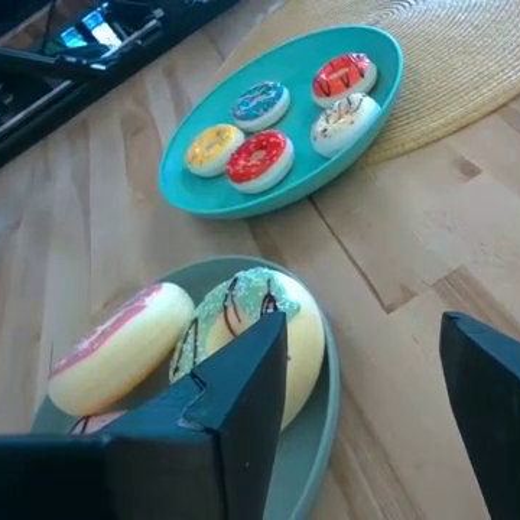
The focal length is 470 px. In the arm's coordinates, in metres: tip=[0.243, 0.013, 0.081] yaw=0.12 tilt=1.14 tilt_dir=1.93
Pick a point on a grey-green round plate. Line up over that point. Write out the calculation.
Grey-green round plate: at (306, 439)
Going straight down, the gripper lands at: (479, 461)
Gap right in the image ≈ -0.069 m
Gap up in the image ≈ 0.016 m
Image right, in the arm's axes = (cos(yaw), sin(yaw)) = (cos(0.12), sin(0.12)) = (0.993, 0.120)
Image up, in the arm's axes = (-sin(yaw), cos(yaw)) = (-0.120, 0.993)
Move = gap right * image right + gap up * image up = -0.069 * (0.993, 0.120) + 0.016 * (-0.120, 0.993) = (-0.070, 0.008) m
Target = tip + move = (0.243, 0.013) + (-0.070, 0.008) = (0.173, 0.021) m
Length of the move = sqrt((-0.070)^2 + 0.008^2) = 0.070 m
Lined up already (within 0.02 m)? 0.070 >= 0.02, so no
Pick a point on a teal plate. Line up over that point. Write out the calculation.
Teal plate: at (207, 197)
Going straight down, the gripper lands at: (479, 461)
Gap right in the image ≈ -0.152 m
Gap up in the image ≈ 0.206 m
Image right, in the arm's axes = (cos(yaw), sin(yaw)) = (cos(0.12), sin(0.12)) = (0.993, 0.120)
Image up, in the arm's axes = (-sin(yaw), cos(yaw)) = (-0.120, 0.993)
Move = gap right * image right + gap up * image up = -0.152 * (0.993, 0.120) + 0.206 * (-0.120, 0.993) = (-0.176, 0.186) m
Target = tip + move = (0.243, 0.013) + (-0.176, 0.186) = (0.067, 0.199) m
Length of the move = sqrt((-0.176)^2 + 0.186^2) = 0.256 m
Lined up already (within 0.02 m)? 0.256 >= 0.02, so no
